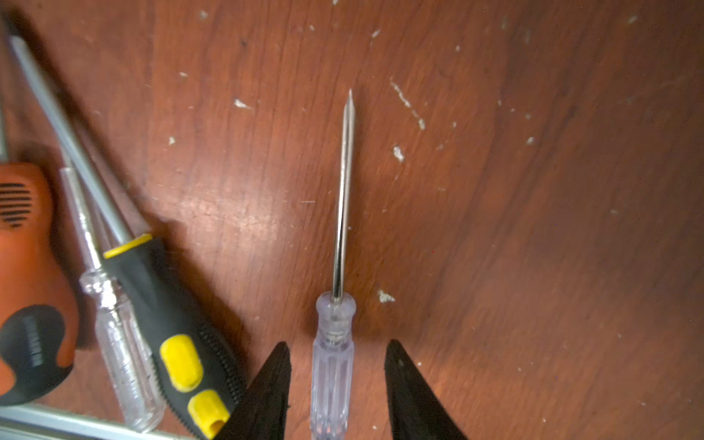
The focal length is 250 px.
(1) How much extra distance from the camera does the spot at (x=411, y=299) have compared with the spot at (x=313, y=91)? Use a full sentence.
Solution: The additional distance from the camera to the spot at (x=411, y=299), beyond the spot at (x=313, y=91), is 2.2 cm.
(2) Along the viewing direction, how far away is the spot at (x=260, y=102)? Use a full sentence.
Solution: In camera coordinates, the spot at (x=260, y=102) has a depth of 8.3 cm.
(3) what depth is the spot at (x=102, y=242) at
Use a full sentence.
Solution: The z-distance from the camera to the spot at (x=102, y=242) is 9.5 cm.
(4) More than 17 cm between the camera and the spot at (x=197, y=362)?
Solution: No
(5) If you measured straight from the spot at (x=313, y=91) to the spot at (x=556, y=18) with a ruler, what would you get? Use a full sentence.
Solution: Taking depth into account, the spot at (x=313, y=91) and the spot at (x=556, y=18) are 7.8 cm apart.
